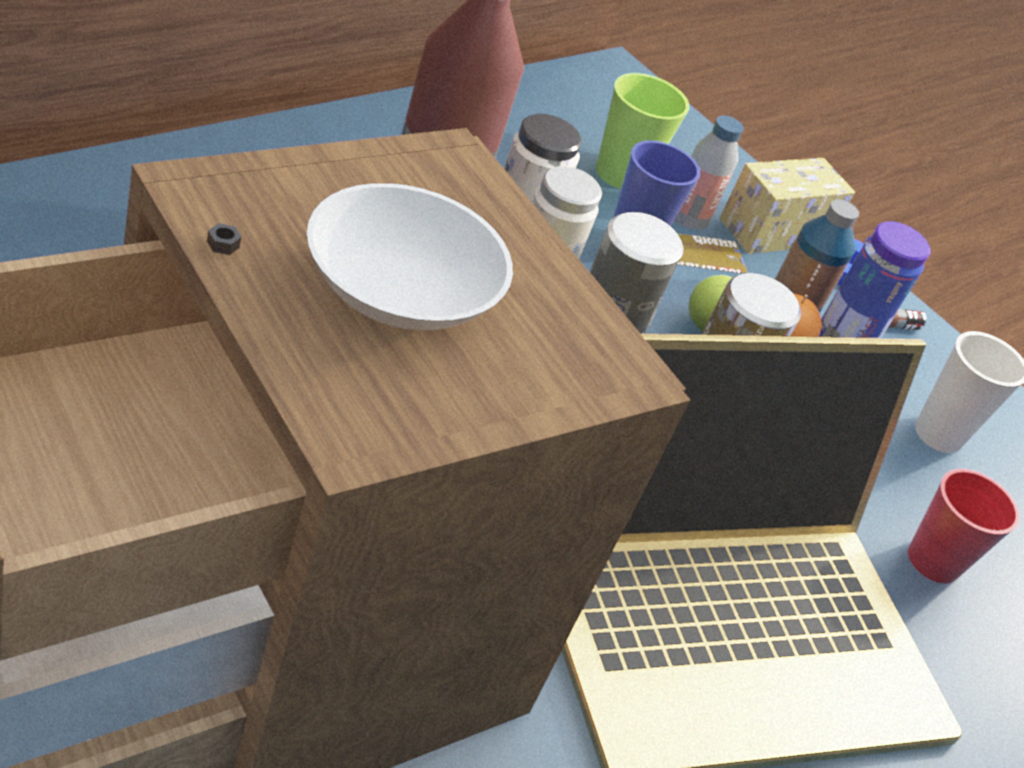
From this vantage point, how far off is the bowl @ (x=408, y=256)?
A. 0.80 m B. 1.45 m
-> A. 0.80 m
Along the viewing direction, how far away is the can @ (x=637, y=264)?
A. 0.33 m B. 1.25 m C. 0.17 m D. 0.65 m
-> B. 1.25 m
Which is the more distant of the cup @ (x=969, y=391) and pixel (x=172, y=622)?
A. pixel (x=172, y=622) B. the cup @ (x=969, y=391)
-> B. the cup @ (x=969, y=391)
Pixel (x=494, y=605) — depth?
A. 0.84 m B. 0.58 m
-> A. 0.84 m
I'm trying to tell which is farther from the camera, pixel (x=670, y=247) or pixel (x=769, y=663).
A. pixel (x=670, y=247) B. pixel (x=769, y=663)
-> A. pixel (x=670, y=247)
